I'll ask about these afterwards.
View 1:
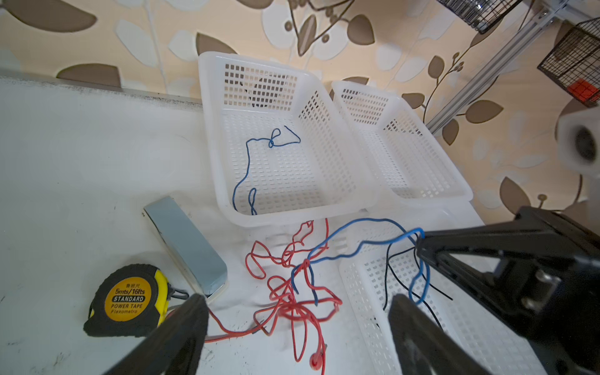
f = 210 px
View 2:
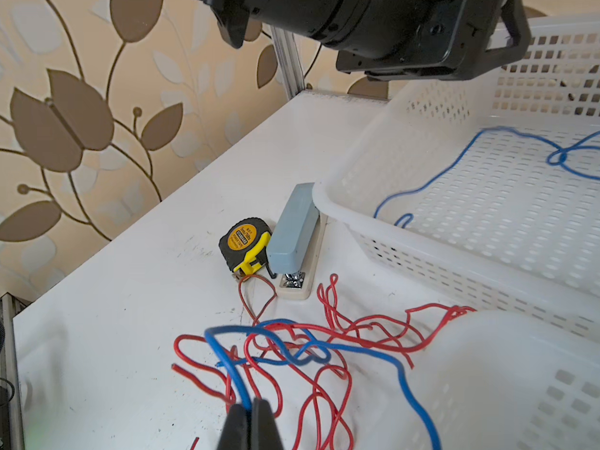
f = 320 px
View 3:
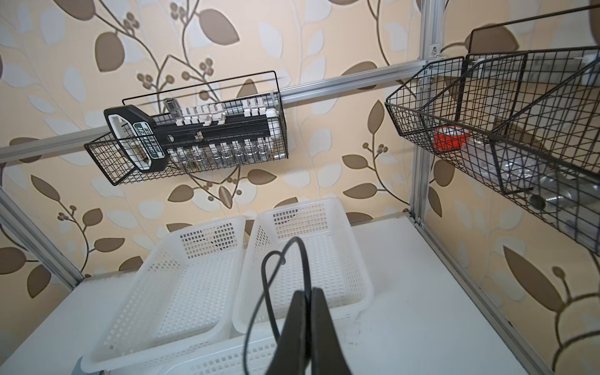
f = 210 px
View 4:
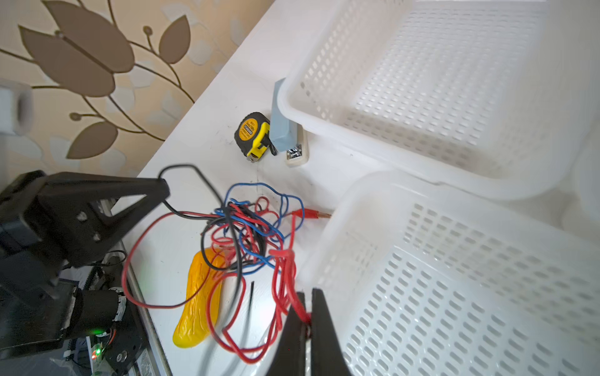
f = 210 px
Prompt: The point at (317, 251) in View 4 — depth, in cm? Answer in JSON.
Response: {"result_cm": 17.8}

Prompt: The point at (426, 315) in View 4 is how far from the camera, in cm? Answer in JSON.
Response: {"result_cm": 21.2}

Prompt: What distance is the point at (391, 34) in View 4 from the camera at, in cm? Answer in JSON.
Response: {"result_cm": 35.6}

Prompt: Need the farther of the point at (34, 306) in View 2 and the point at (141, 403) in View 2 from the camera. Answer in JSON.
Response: {"result": "point at (34, 306) in View 2"}

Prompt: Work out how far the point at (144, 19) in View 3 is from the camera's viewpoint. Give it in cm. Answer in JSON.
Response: {"result_cm": 45.0}

